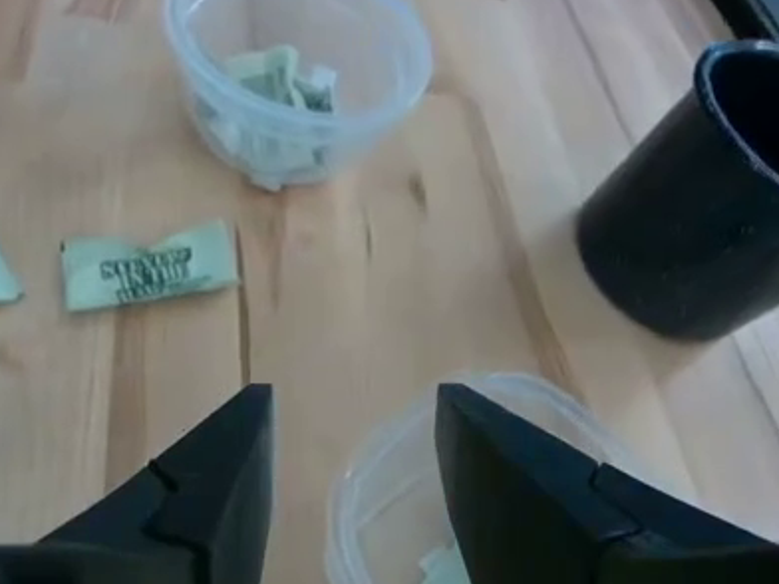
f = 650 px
Q1. When the black cup is spotted after the green-and-white Stevia packet at (120,273) during a straight side-to-side glance across the photo, toward which side, right or left, is the glance moving?
A1. right

Q2. Would the left-right distance between the black cup and the green-and-white Stevia packet at (120,273) start shrinking if the black cup rolled toward the left of the picture?
A2. yes

Q3. If pixels are streamed from the bottom row upward, does the black cup arrive before the green-and-white Stevia packet at (120,273)?
A3. no

